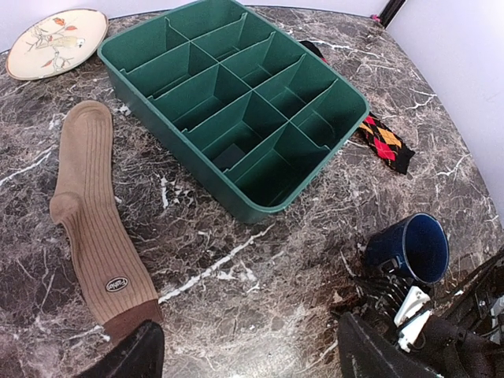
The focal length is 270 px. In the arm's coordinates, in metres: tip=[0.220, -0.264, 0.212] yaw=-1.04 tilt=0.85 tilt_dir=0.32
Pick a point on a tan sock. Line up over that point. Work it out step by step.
Tan sock: at (120, 294)
Spot straight below the gripper: (206, 311)
Error right in the picture ~ -0.095 m
Error up in the picture ~ 0.012 m
Picture right, in the arm's axes = (cos(yaw), sin(yaw)) = (cos(-1.04), sin(-1.04)) = (0.506, -0.862)
Picture up, in the arm's axes = (-sin(yaw), cos(yaw)) = (0.862, 0.506)
Move = error right * picture right + error up * picture up = -0.095 * (0.506, -0.862) + 0.012 * (0.862, 0.506) = (-0.038, 0.088) m
Goal = tip + move = (0.220, -0.264) + (-0.038, 0.088) = (0.182, -0.176) m
Distance to move = sqrt((-0.038)**2 + 0.088**2) = 0.096 m
Lined up to begin with (within 0.02 m)? 0.096 >= 0.02, so no
